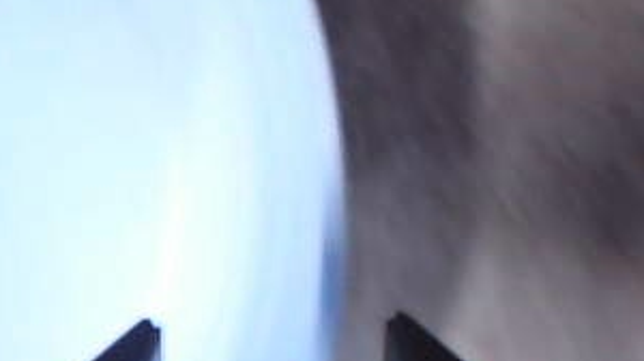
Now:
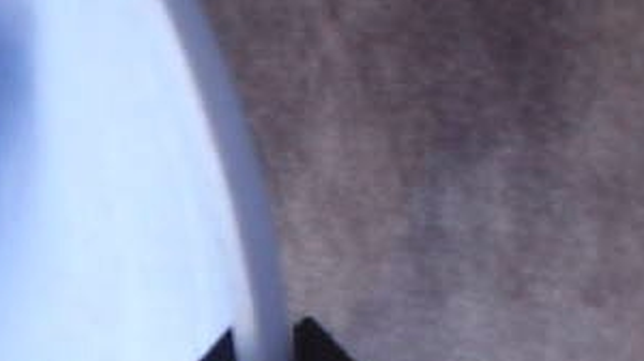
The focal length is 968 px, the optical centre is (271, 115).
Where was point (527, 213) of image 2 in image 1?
[411, 232]
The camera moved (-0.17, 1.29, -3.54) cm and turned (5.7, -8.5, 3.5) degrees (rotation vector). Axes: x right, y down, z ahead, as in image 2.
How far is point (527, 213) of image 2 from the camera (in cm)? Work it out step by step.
Match in image 1: (411, 232)
Lens distortion: small
With the camera's turn undone = (411, 232) rotated by (-5.7, 8.5, -3.5) degrees = (576, 323)
Disparity in y = 323 - 213 = 110 px
Pixels from centre = 323 - 115 = 208 px
Depth = (focal length × move down - pixels from centre × move ahead) / disparity = (968 × 1.29 - 208 × (-3.54)) / 110 = (1248.72 - (-736.32)) / 110 = 1985.04 / 110 = 18.0 cm
